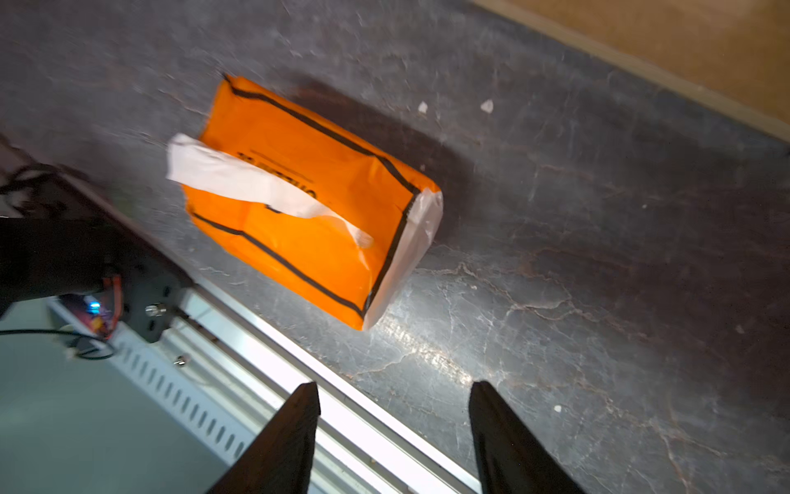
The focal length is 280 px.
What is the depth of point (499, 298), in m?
0.21
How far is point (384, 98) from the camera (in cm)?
22.3
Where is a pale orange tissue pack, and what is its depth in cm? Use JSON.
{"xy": [305, 201], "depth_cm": 14.2}
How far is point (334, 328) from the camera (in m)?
0.24
